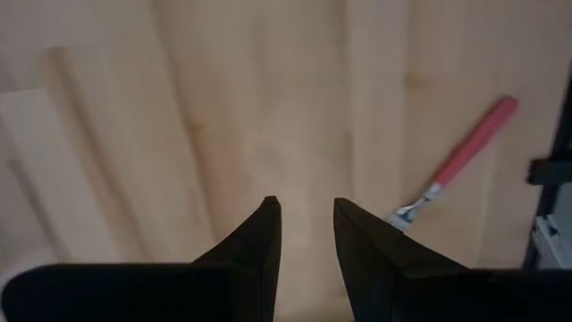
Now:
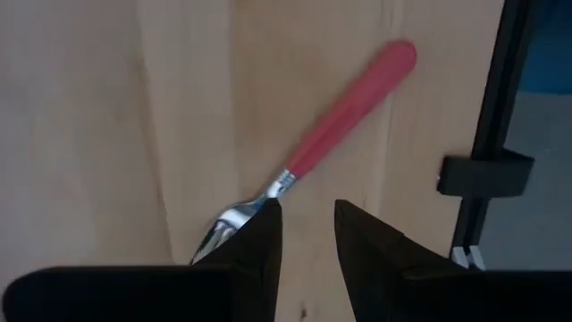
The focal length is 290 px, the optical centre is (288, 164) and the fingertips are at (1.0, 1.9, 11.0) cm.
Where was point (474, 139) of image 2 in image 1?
[550, 148]
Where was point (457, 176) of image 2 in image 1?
[541, 172]
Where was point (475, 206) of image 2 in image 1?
[553, 189]
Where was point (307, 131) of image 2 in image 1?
[445, 160]
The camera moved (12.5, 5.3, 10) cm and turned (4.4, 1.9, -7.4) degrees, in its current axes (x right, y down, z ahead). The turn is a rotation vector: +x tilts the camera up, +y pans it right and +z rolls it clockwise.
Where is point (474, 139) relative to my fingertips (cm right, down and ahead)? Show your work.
Same point in image 1: (550, 148)
Lens distortion: small
With the camera's turn undone = (550, 148) rotated by (-4.4, -1.9, 7.4) degrees = (532, 203)
Disparity in y = 203 - 139 = 64 px
Pixels from centre = 203 - 164 = 39 px
Depth = (focal length × move down - pixels from centre × move ahead) / disparity = (290 × 5.3 - 39 × 10) / 64 = (1537 - 390) / 64 = 1147 / 64 = 17.9 cm
Right of the camera ≈ 11.6 cm
Down from the camera ≈ -1.5 cm
Offset = (right, down, depth) - fingertips = (11.6, -1.5, 17.9) - (1.0, 1.9, 11.0) = (10.6, -3.4, 6.9) cm
Between the fingers? no
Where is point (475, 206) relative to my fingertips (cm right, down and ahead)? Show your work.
Same point in image 1: (553, 189)
Lens distortion: small
With the camera's turn undone = (553, 189) rotated by (-4.4, -1.9, 7.4) degrees = (533, 243)
Disparity in x = 533 - 475 = 58 px
Pixels from centre = 533 - 288 = 245 px
Depth = (focal length × move right - pixels from centre × move ahead) / disparity = (290 × 12.5 - 245 × 10) / 58 = (3625 - 2450) / 58 = 1175 / 58 = 20.3 cm
Right of the camera ≈ 13.3 cm
Down from the camera ≈ 2.9 cm
Offset = (right, down, depth) - fingertips = (13.3, 2.9, 20.3) - (1.0, 1.9, 11.0) = (12.3, 1.0, 9.3) cm
Between the fingers? no
